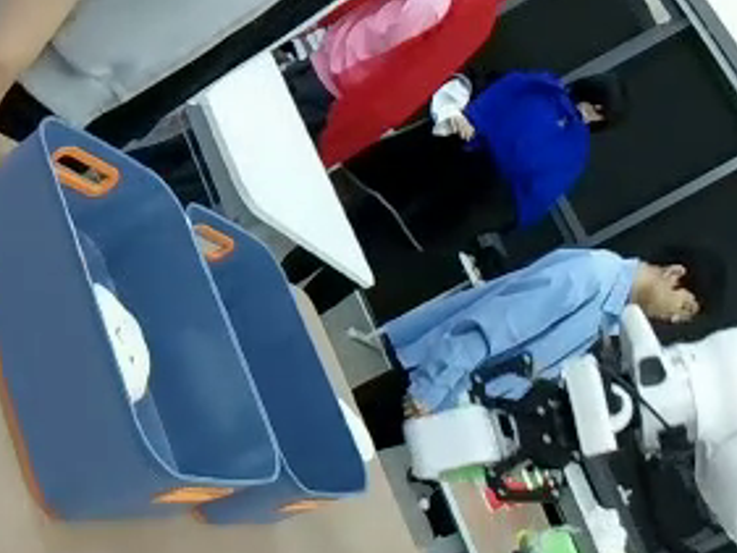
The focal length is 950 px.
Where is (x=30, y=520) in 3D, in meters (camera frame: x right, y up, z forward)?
(-0.208, -0.152, 0.550)

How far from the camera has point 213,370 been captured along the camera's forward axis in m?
0.756

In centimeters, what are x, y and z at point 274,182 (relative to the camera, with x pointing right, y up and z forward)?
(-15.3, 15.5, 154.9)

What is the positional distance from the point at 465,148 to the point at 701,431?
102.38 inches

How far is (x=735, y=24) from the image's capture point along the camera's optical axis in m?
4.405

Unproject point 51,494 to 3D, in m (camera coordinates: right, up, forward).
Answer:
(-0.199, -0.138, 0.566)

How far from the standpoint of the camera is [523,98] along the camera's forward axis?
3204 mm

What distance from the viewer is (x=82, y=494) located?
564 mm

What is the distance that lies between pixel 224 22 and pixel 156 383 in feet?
1.074

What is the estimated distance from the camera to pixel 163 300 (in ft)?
2.587

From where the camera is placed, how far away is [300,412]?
0.927 metres

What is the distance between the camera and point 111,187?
2.497ft

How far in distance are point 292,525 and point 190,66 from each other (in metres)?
0.462

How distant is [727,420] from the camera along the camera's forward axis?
0.770 metres

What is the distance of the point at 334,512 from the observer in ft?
3.385

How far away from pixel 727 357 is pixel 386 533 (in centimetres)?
53.2
